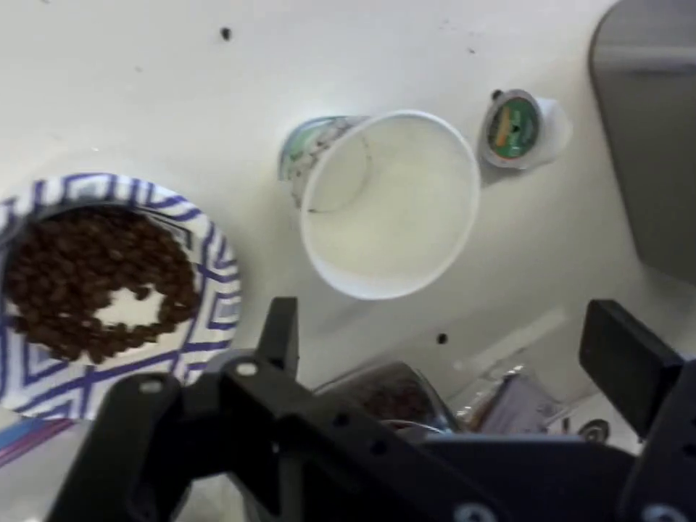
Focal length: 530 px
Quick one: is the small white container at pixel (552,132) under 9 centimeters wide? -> yes
